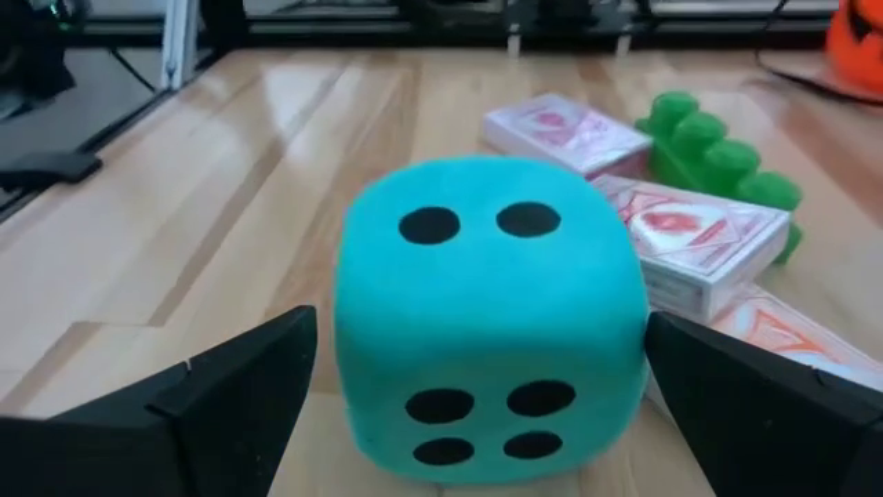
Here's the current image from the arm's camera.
Prompt: From the fingertips, how would one move along the gripper's axes to arrive at the teal die at 490,311?
Response: right 0 mm, then up 7 mm, then back 5 mm

